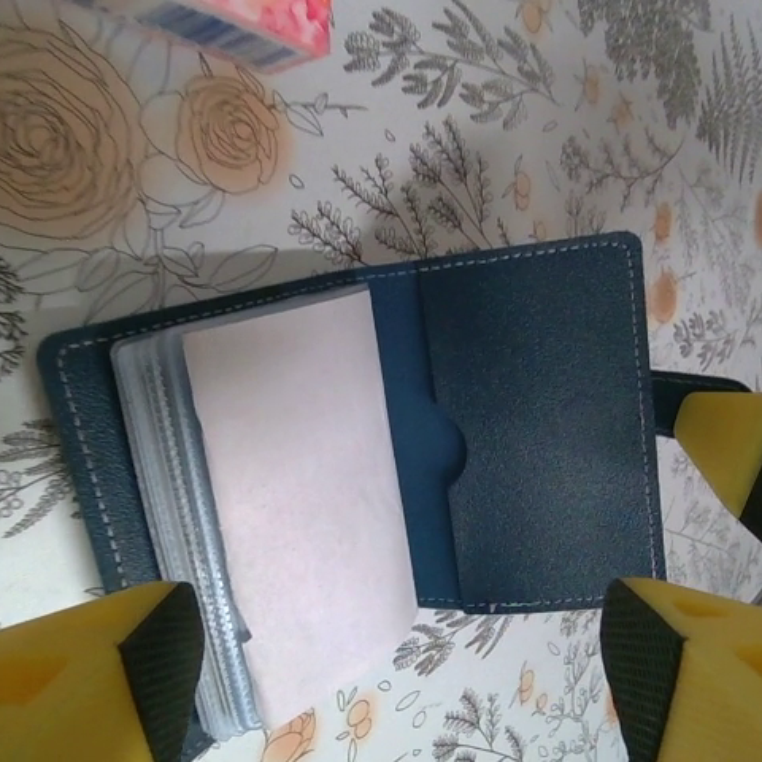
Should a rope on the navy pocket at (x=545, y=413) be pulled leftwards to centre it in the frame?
yes
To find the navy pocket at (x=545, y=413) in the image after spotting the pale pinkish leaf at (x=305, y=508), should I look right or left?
right
